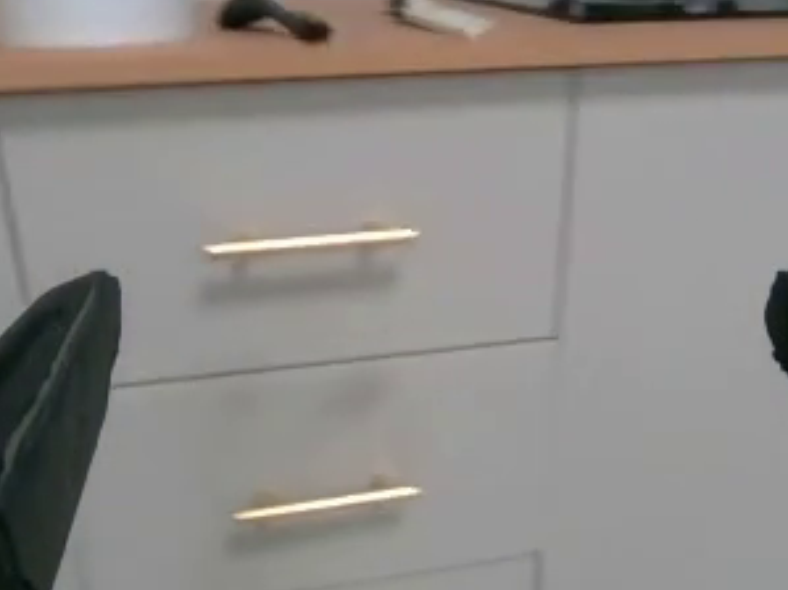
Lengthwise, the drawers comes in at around 0.392 m.
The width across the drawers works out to 0.211 m.
